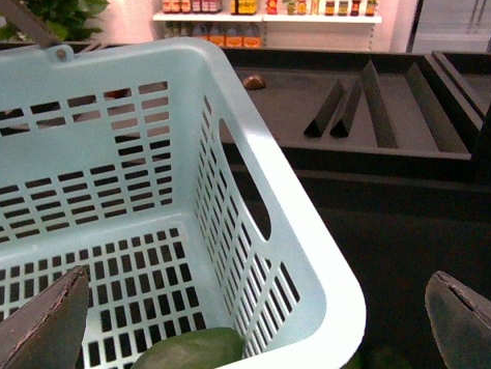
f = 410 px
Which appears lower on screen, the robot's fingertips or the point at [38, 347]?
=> the point at [38, 347]
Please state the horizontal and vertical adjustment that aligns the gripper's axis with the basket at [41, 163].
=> 17.1cm left / 9.3cm down
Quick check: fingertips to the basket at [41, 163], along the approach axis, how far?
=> about 25.5cm
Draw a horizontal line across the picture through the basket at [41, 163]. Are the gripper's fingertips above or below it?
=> below
